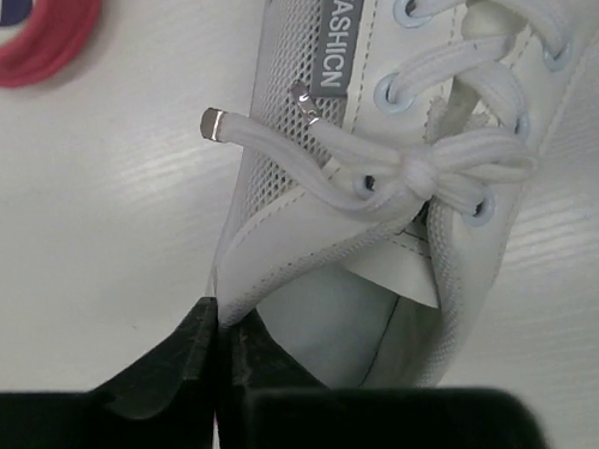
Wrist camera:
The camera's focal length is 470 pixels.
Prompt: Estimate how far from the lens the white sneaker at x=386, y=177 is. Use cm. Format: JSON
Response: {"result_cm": 10.5}

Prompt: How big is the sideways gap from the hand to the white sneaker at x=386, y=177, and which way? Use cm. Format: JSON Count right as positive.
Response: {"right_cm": 3.8}

